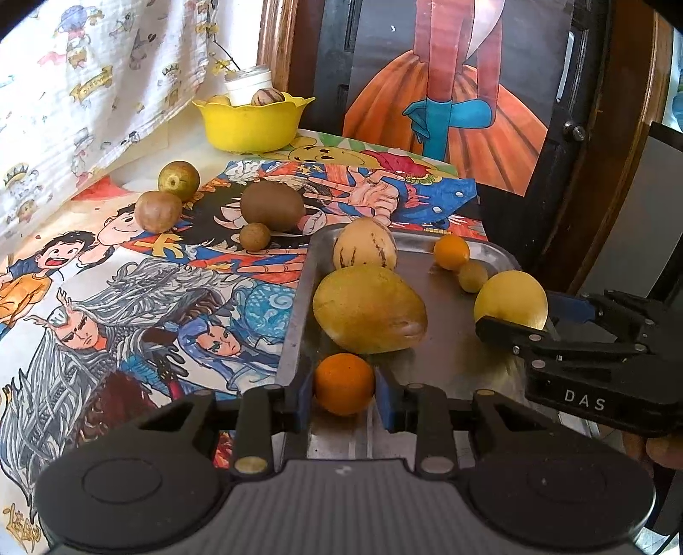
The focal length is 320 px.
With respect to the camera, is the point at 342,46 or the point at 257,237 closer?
the point at 257,237

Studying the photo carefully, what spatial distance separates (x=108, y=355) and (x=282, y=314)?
12.4cm

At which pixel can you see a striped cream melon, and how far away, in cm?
(365,250), 22.9 cm

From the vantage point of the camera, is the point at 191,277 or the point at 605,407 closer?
the point at 605,407

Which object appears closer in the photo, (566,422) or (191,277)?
(566,422)

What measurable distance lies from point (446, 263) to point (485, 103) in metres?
0.72

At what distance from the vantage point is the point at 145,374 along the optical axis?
0.15 metres

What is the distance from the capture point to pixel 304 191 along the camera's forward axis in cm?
39.1

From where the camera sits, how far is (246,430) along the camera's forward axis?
71mm

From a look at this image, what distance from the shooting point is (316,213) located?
0.35 metres

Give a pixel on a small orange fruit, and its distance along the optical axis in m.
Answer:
(343,383), 0.133 m

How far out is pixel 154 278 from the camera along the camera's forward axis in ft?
0.71

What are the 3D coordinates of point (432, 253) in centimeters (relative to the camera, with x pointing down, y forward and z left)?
(-4.2, 30.0, -8.6)

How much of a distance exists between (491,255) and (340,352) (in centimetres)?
19.9

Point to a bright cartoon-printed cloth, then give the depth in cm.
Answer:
(127, 308), 18.5 cm

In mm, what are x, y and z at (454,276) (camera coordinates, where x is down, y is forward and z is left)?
(-19, 277, -101)

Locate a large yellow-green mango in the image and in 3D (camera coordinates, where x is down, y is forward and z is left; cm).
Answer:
(369, 309), at (0.7, 17.2, -1.3)

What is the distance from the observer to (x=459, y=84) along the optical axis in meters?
0.67

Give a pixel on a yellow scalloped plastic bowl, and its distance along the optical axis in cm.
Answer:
(252, 124), 43.5 cm

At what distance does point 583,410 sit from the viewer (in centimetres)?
9.7

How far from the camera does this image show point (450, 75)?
0.66 m

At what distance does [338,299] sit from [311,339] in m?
0.04
